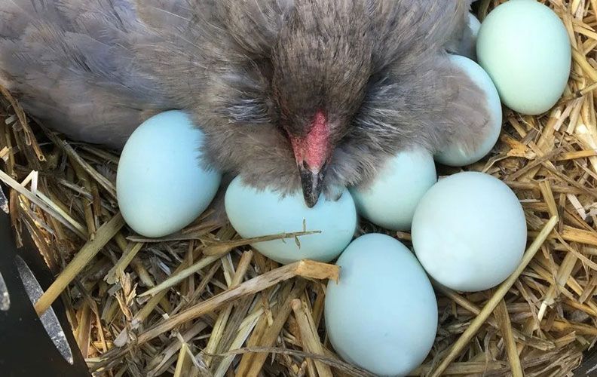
Camera distance of the eggshell at column 291, row 219?
38.8 centimeters.
Tell me the actual length of the eggshell at column 291, row 219.
5.5 centimeters.
